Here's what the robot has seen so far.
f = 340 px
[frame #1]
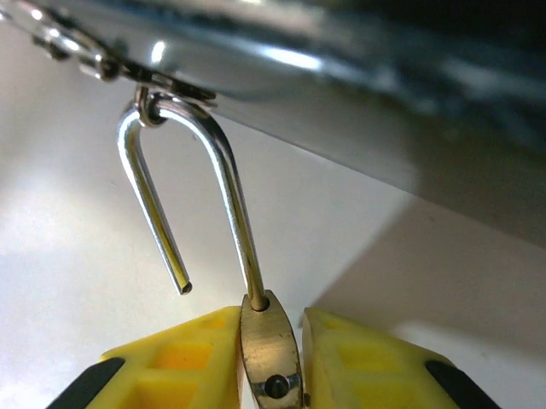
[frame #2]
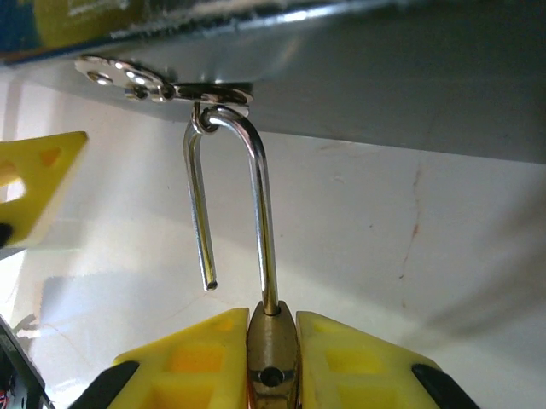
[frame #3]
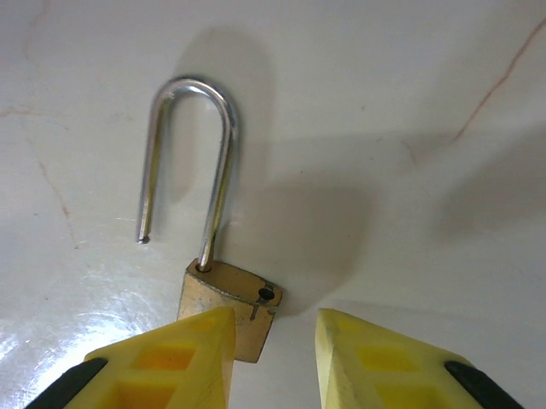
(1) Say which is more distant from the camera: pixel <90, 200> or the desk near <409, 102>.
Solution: pixel <90, 200>
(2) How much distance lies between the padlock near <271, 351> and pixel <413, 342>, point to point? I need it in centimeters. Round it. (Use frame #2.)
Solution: 5 cm
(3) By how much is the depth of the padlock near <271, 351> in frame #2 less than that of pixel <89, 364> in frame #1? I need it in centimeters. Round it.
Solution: 6 cm
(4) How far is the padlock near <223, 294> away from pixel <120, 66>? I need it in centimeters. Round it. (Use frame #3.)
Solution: 7 cm
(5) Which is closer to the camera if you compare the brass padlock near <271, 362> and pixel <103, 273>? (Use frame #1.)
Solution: the brass padlock near <271, 362>
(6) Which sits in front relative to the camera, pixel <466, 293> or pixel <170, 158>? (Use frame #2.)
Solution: pixel <466, 293>
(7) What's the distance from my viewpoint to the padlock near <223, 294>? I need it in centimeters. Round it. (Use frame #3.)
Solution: 10 cm
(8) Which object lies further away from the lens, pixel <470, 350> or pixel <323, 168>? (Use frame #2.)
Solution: pixel <323, 168>
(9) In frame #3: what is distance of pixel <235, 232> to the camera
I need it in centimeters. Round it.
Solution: 10 cm
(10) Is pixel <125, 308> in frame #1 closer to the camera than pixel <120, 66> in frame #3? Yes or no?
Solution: no
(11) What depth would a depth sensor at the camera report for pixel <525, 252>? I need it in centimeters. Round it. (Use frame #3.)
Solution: 8 cm
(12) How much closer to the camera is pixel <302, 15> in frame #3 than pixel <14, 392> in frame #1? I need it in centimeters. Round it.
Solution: 8 cm
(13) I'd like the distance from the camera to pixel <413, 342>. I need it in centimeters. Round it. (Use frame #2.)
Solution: 10 cm
